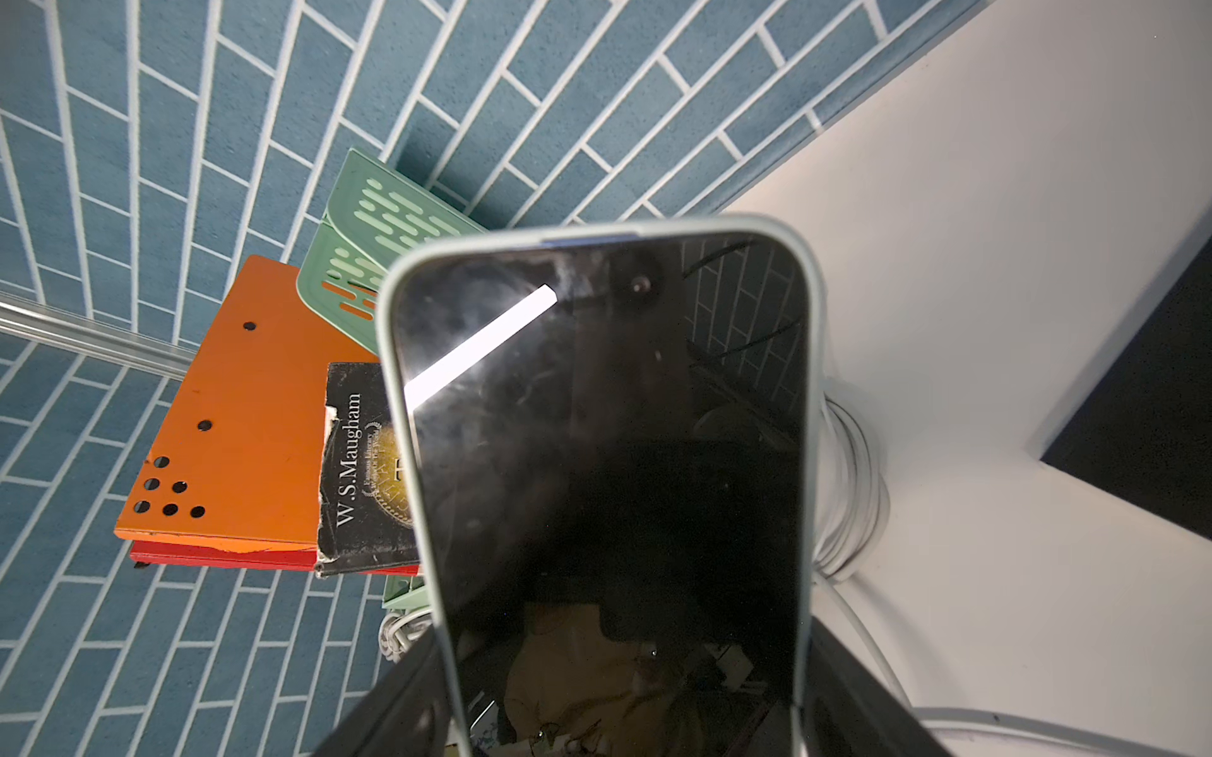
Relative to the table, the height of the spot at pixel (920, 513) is 0 mm.
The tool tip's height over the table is 202 mm.
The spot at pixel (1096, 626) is 0 mm above the table.
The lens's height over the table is 279 mm.
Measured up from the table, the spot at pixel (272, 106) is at 339 mm.
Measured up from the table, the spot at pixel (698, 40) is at 121 mm.
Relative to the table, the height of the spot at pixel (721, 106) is 68 mm.
